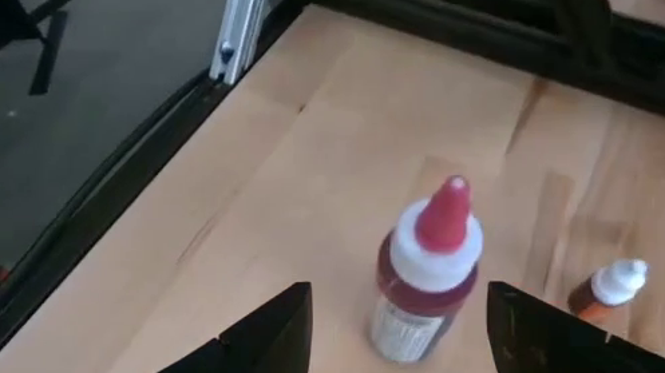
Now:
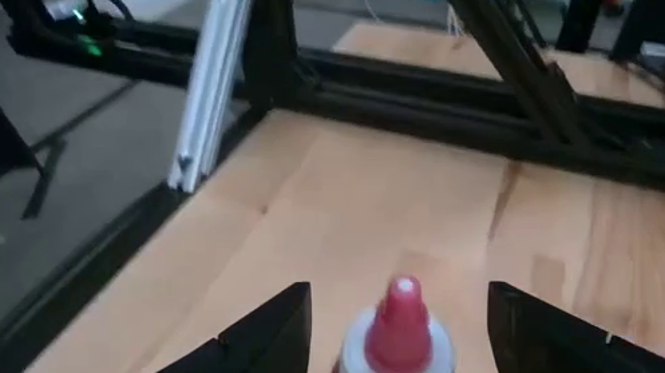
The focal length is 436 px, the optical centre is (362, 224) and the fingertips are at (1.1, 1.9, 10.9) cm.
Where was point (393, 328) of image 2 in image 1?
[440, 214]
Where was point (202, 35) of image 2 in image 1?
out of view
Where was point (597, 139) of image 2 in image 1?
[624, 63]
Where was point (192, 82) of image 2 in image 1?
out of view
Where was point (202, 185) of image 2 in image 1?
[242, 79]
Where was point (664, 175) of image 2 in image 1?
out of view
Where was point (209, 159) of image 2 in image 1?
[249, 52]
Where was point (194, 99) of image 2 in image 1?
out of view
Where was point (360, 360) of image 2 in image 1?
[410, 234]
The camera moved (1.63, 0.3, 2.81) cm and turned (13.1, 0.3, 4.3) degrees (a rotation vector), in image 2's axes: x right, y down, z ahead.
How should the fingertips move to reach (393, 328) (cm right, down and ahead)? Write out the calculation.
In image 1: (440, 214)
Lens distortion: small
With the camera's turn undone = (440, 214) rotated by (-13.1, -0.3, -4.3) degrees = (442, 309)
Parallax in x = 442 - 393 = 49 px
Pixels from centre = 442 - 362 = 80 px
Depth = (focal length * move right - pixels from centre * move ahead) / parallax = (436 * 1.63 - 80 * 2.81) / 49 = (710.68 - 224.8) / 49 = 485.88 / 49 = 9.9 cm
Right of the camera = (x - centre x) * depth / focal length = (393 - 362) * 9.9 / 436 = 0.7 cm
Down from the camera = (y - centre y) * depth / focal length = (328 - 224) * 9.9 / 436 = 2.4 cm
Offset = (right, down, depth) - fingertips = (0.7, 2.4, 9.9) - (1.1, 1.9, 10.9) = (-0.4, 0.5, -1.0) cm
Would closing now pinch that exact spot? yes
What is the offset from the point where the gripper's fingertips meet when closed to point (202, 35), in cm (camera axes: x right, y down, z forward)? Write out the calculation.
In image 1: out of view, so can't triangulate
Depth: about 28.6 cm
Right of the camera: about -10.6 cm
Down from the camera: about -12.6 cm
Offset = (right, down, depth) - fingertips = (-10.6, -12.6, 28.6) - (1.1, 1.9, 10.9) = (-11.7, -14.5, 17.7) cm
Would closing now pinch that exact spot? no
